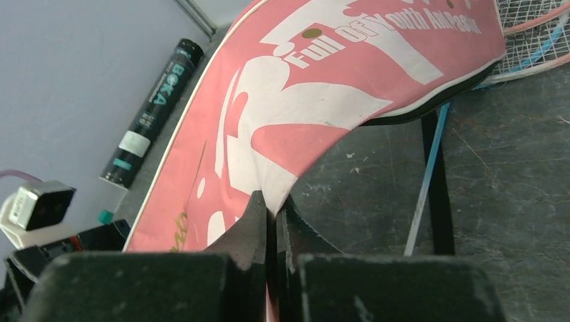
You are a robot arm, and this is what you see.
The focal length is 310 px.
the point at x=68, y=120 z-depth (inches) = 25
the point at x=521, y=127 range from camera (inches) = 12
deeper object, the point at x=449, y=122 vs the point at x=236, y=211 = point at x=449, y=122
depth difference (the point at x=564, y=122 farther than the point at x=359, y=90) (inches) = 6
